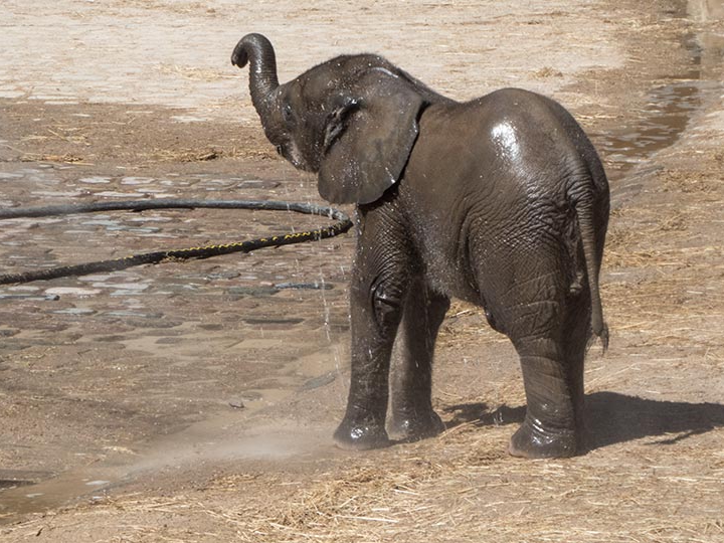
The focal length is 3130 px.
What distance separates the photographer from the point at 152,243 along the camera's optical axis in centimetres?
2537

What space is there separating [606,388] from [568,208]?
3153 millimetres

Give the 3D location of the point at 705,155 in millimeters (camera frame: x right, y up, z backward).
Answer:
(3540, 1197, -32269)

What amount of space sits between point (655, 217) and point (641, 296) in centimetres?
552

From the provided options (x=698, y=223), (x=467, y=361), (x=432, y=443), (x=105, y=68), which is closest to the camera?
(x=432, y=443)

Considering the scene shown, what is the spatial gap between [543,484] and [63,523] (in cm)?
200

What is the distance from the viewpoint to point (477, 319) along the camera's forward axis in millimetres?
20576

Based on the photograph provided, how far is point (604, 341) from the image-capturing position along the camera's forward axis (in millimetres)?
13988

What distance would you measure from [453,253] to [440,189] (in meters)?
0.34

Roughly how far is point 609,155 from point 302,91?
18.3 metres

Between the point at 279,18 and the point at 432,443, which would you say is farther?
the point at 279,18

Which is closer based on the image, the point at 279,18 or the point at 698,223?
the point at 698,223

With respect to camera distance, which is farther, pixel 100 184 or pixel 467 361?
pixel 100 184

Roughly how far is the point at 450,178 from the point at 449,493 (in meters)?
1.74

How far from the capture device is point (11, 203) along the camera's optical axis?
28.0 meters

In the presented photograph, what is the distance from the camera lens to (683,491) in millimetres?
12667

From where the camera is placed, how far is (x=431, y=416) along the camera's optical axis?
15.6 meters

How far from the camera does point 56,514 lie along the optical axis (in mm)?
13317

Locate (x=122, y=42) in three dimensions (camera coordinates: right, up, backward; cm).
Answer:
(-387, 369, -5058)

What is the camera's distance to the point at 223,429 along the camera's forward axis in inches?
650

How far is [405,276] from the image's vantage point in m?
14.7

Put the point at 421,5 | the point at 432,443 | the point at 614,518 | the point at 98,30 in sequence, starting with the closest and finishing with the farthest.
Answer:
the point at 614,518, the point at 432,443, the point at 98,30, the point at 421,5

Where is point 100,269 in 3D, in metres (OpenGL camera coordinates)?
(-1.93, 0.01, -23.12)
